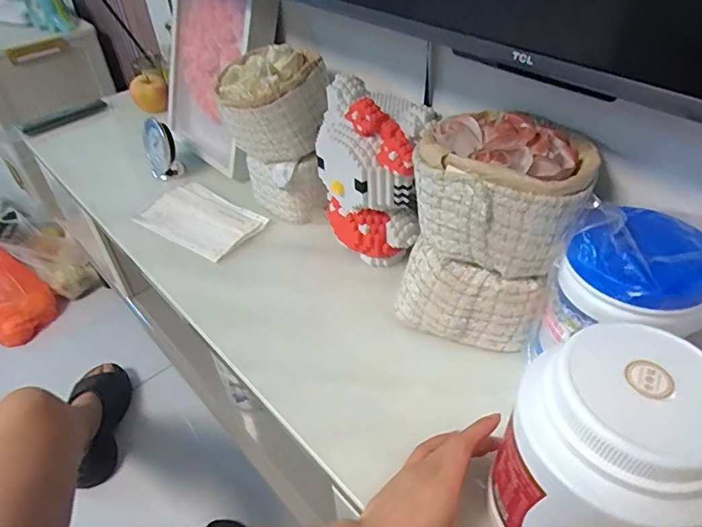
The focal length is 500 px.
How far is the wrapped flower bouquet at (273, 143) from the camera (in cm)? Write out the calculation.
Edge pixels: (285, 44), (282, 220)
True size ≈ 24.4 cm
Size in the image = √((285 − 282)² + (220 − 44)²) = 176 px
Distance from the camera = focal length × true size ÷ size in the image = 500 × 24.4 ÷ 176 = 69.3 cm
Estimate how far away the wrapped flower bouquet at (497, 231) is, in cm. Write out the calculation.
Edge pixels: (520, 111), (450, 341)
True size ≈ 23.8 cm
Size in the image = √((520 − 450)² + (341 − 111)²) = 240 px
Distance from the camera = focal length × true size ÷ size in the image = 500 × 23.8 ÷ 240 = 49.6 cm
